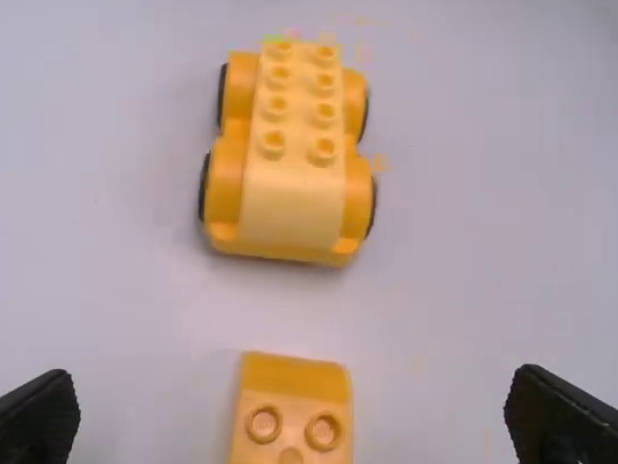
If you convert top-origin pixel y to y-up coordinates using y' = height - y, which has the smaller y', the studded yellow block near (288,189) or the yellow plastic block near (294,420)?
the yellow plastic block
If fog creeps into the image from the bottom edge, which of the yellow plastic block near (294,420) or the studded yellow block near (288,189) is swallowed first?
the yellow plastic block
